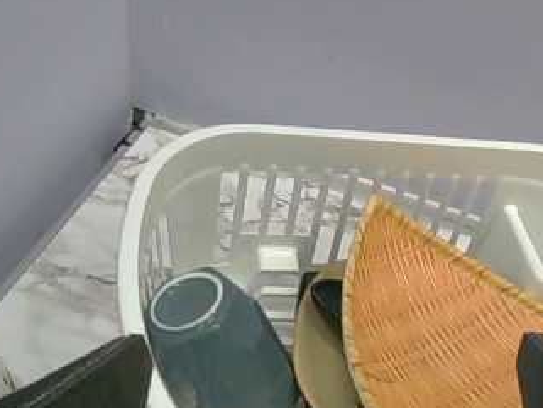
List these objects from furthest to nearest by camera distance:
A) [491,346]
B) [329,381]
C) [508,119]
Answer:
[508,119]
[491,346]
[329,381]

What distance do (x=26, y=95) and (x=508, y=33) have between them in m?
0.420

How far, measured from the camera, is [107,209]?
653mm

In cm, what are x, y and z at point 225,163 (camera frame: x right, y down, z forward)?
(-3.3, -2.9, 51.1)

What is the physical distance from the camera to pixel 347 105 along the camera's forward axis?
2.301 feet

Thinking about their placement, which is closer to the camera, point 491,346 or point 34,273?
point 491,346

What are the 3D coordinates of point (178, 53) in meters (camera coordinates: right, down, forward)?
(-0.095, -0.157, 0.735)

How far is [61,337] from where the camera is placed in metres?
0.544

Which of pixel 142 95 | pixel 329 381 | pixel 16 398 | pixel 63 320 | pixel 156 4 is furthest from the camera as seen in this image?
pixel 142 95

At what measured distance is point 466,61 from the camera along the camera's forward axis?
62.5 cm

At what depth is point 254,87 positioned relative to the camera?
0.727 metres

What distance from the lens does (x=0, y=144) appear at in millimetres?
568

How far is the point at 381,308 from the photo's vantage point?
0.494 m

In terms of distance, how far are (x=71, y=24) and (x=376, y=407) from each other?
430 millimetres

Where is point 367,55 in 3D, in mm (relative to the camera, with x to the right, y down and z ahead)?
(96, -145, 658)

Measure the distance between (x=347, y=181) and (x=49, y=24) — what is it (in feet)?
0.915

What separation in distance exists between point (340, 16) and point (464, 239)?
242 millimetres

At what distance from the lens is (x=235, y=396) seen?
41.5 centimetres

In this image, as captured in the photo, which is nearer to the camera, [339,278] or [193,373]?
[193,373]

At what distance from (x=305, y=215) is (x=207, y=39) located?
255 millimetres

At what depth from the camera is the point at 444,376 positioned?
0.471m

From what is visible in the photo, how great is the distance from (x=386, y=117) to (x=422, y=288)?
23.5 cm
